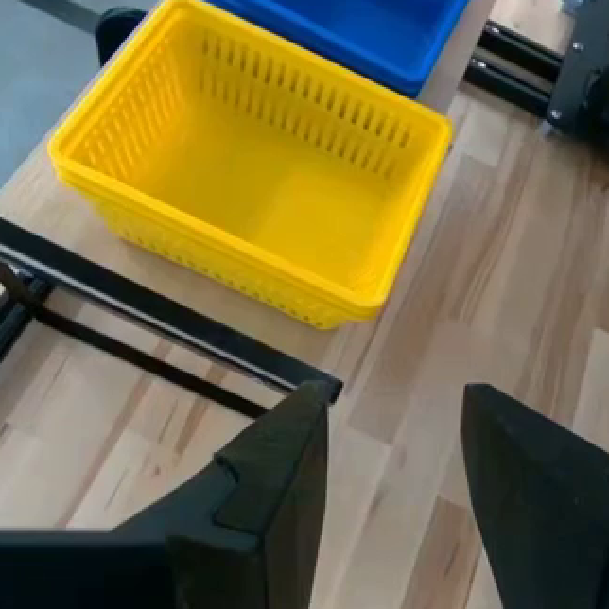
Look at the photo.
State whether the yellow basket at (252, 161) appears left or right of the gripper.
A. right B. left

B.

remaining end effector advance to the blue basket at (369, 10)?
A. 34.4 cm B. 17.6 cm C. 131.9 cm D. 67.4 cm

A.

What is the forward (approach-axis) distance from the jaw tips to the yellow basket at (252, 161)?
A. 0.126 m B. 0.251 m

B.

